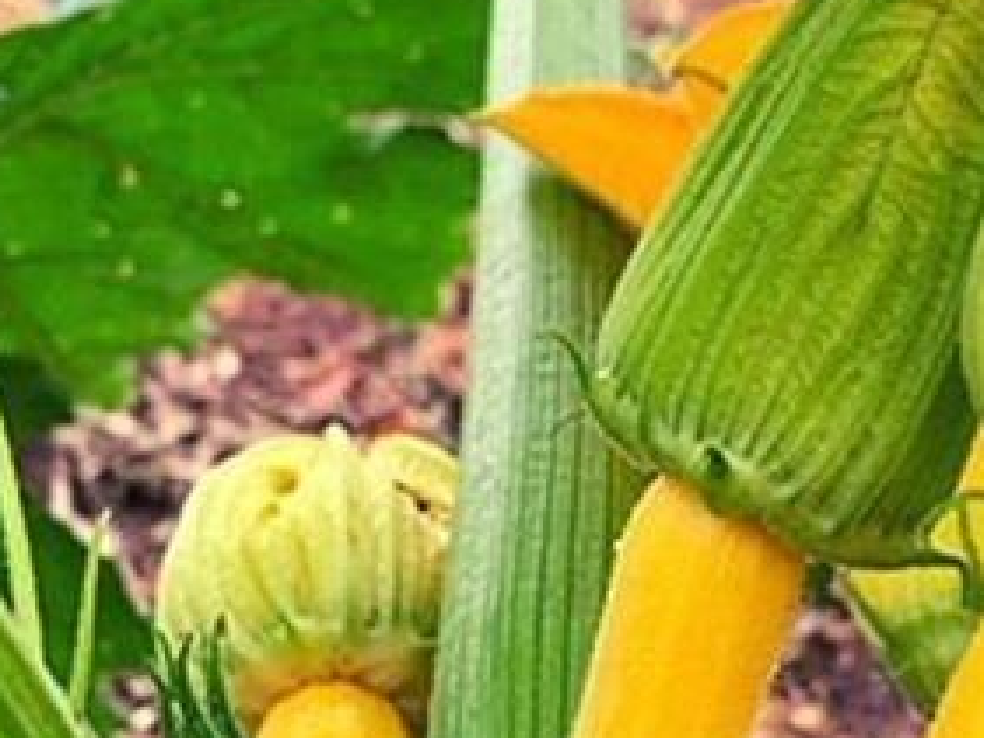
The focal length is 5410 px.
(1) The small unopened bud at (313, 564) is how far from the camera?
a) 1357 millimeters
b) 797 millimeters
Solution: b
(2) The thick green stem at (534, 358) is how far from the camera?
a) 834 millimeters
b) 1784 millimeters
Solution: a
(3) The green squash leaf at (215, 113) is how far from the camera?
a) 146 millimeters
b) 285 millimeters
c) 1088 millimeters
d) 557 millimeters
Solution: c
